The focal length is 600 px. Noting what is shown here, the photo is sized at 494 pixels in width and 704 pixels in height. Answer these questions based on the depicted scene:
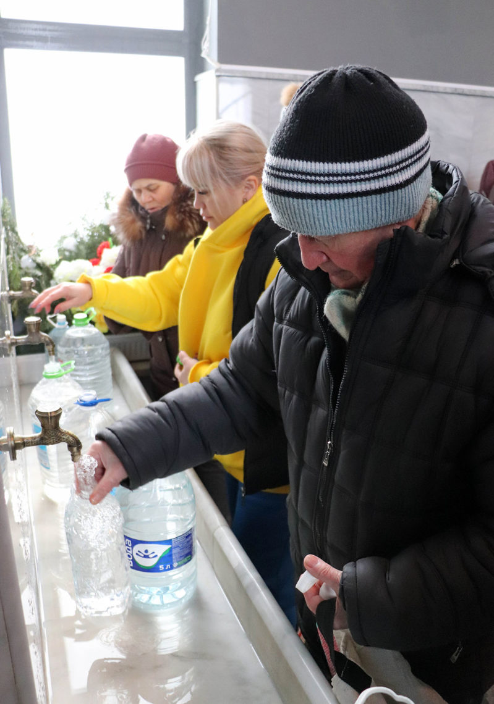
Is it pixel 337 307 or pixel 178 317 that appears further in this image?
pixel 178 317

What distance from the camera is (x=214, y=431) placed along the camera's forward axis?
4.14 ft

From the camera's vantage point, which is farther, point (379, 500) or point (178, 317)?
point (178, 317)

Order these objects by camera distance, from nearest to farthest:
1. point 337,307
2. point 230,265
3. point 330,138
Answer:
1. point 330,138
2. point 337,307
3. point 230,265

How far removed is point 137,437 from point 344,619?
1.61ft

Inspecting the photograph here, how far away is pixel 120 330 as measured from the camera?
2.49m

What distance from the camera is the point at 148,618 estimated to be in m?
1.09

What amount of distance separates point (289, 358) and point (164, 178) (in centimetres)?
150

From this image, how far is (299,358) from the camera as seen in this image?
1090 millimetres

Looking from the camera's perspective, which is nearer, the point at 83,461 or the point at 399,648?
the point at 399,648

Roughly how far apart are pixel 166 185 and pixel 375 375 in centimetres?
170

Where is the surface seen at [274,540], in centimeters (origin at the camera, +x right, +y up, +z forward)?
(8, -53, 169)

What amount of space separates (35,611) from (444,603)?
59 centimetres

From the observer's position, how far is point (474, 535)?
34.9 inches

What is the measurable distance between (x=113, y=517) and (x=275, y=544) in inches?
25.8

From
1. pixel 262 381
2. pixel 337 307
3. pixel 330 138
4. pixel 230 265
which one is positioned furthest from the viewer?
pixel 230 265

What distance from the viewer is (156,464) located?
1.16m

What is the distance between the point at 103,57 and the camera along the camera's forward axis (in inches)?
147

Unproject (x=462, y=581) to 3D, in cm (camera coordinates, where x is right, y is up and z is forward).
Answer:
(31, -33, 87)

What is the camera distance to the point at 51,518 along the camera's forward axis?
1.36 meters

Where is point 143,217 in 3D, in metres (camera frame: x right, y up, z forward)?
(-0.42, 0.55, 2.46)

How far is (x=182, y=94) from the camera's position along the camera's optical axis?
4.02 m

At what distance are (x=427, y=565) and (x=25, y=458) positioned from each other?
3.15ft
